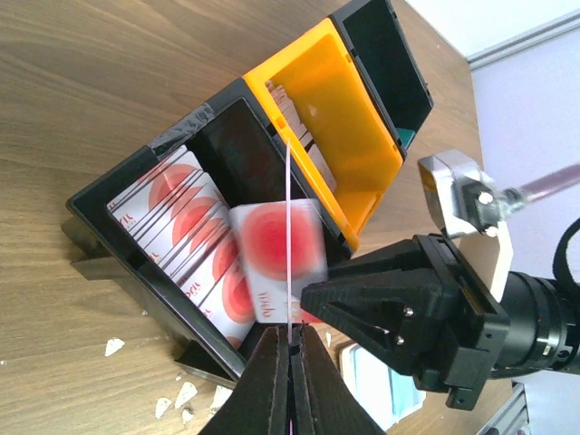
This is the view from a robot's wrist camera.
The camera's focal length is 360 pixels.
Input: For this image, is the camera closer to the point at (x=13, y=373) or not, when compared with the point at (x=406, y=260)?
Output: Yes
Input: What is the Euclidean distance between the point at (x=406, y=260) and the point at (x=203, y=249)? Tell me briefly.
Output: Estimated: 13.3 cm.
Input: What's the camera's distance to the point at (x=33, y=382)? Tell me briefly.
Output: Estimated at 18.2 cm.
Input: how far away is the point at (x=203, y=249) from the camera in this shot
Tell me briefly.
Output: Maybe 24.1 cm.
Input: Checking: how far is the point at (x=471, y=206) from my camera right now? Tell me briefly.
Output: Depth: 17.7 cm.
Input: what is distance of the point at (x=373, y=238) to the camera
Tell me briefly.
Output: 42.0 cm, roughly.
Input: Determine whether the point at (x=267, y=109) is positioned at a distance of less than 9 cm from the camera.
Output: No
